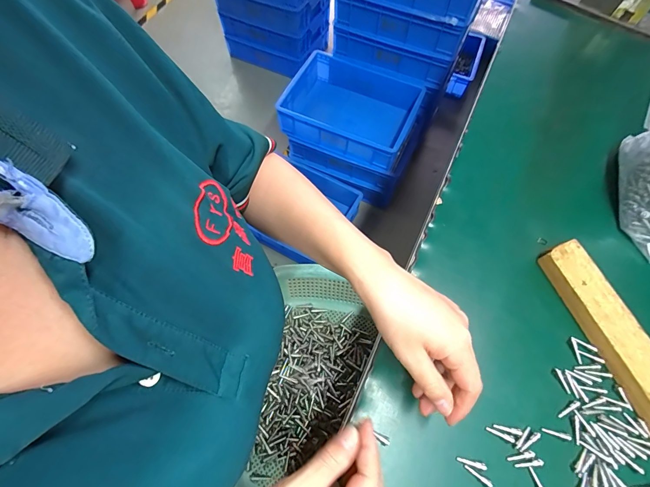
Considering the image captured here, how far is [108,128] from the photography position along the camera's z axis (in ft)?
0.596

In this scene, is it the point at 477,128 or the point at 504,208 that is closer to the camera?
the point at 504,208

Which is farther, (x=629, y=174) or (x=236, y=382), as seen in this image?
(x=629, y=174)

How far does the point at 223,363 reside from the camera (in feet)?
0.684

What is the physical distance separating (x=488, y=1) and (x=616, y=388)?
1.842 meters

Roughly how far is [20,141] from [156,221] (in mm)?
68

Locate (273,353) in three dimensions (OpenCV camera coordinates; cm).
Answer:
(-3.7, 7.9, 24.2)

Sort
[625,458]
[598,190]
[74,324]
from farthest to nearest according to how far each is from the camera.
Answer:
[598,190] > [625,458] > [74,324]

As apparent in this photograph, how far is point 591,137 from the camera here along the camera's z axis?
462 mm

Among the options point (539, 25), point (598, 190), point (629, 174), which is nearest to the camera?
point (629, 174)

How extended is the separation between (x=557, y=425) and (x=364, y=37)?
43.93 inches

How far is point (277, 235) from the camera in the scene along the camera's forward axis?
13.92 inches

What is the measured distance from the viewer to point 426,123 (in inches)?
46.58

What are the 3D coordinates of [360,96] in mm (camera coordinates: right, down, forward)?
(128, -527, 1220)

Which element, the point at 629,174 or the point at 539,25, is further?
the point at 539,25

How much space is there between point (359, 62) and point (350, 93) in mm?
107

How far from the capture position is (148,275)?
0.600ft

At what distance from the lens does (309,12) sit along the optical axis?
130.2 cm

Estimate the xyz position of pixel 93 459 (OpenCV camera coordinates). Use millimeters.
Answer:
(-103, 96, 151)

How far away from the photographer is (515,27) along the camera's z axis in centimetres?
54.8

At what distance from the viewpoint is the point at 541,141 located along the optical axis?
466 mm

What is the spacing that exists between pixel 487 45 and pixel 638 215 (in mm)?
1447

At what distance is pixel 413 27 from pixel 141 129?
3.386 ft
